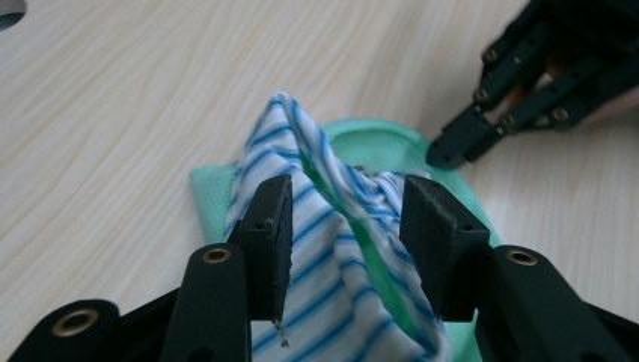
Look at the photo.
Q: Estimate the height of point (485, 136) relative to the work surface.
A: 4.3cm
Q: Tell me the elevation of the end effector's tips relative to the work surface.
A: 8.3cm
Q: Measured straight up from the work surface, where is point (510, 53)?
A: 6.6cm
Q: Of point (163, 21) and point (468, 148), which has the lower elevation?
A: point (163, 21)
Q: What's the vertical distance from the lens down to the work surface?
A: 18.7cm
